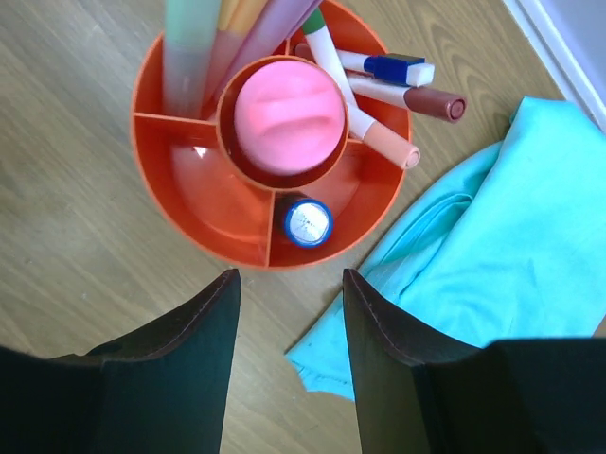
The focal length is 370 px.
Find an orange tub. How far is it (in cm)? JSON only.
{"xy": [215, 205], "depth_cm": 26.3}
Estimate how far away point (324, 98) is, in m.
0.132
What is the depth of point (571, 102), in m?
0.307
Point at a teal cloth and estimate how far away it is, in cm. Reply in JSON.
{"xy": [495, 255], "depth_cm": 31.1}
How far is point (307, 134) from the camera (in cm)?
13.8
